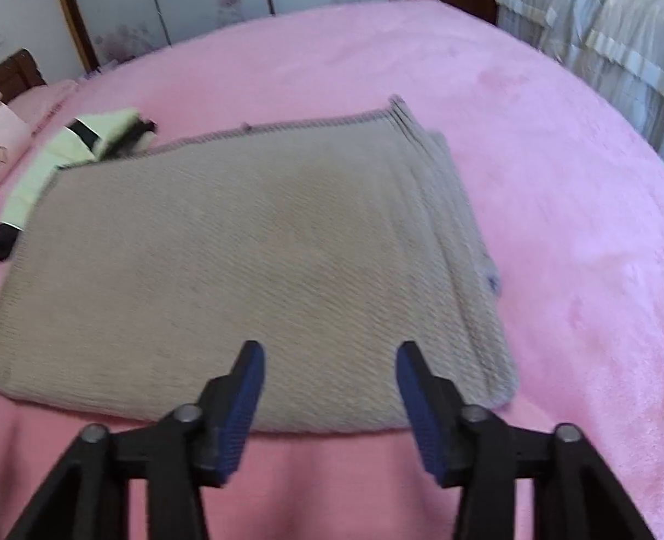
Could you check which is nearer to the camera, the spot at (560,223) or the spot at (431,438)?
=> spot at (431,438)
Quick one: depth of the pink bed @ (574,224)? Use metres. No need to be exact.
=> 0.24
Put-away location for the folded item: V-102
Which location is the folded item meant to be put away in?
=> V-102
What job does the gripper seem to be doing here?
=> Folding clothes
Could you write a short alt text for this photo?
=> Two dark gripper fingers in front of a folded, knitted garment laid on a soft, plush surface.
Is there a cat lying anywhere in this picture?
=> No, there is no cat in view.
